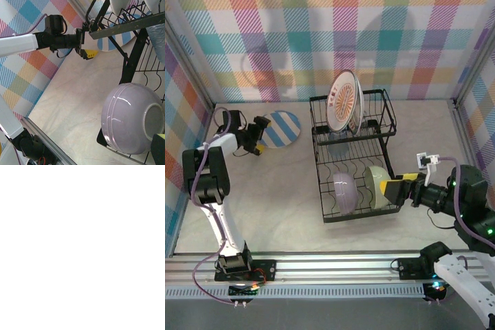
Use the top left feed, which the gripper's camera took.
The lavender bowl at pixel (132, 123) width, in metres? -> 0.131
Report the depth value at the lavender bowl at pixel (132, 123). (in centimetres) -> 27.4
